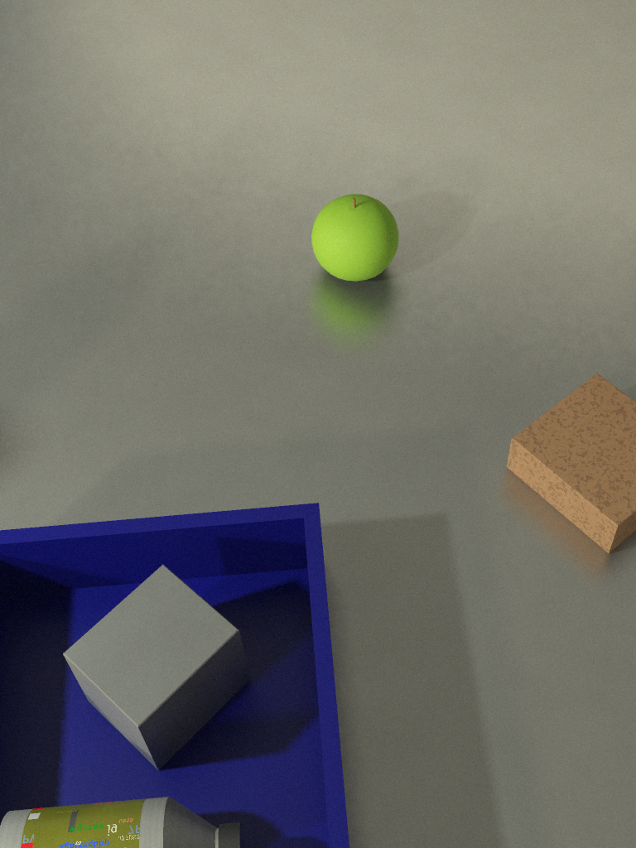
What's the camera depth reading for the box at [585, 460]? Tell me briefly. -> The box at [585, 460] sits 32.3 inches from the camera.
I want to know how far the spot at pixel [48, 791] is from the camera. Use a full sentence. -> The camera sees the spot at pixel [48, 791] at a depth of 28.5 inches.
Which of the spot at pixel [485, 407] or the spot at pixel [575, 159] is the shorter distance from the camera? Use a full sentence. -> In the depth comparison of the spot at pixel [485, 407] and the spot at pixel [575, 159], the closer one is the spot at pixel [485, 407].
